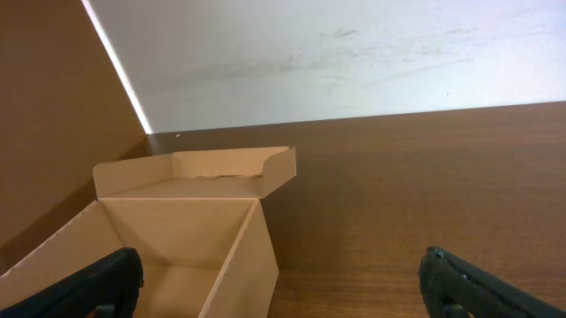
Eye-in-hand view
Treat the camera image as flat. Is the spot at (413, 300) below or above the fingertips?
below
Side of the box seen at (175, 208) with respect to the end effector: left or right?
left
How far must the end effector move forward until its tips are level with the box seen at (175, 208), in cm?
17.2
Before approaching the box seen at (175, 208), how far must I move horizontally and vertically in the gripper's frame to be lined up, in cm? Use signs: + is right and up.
(-11.1, -10.3)
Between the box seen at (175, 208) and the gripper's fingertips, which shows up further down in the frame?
the gripper's fingertips
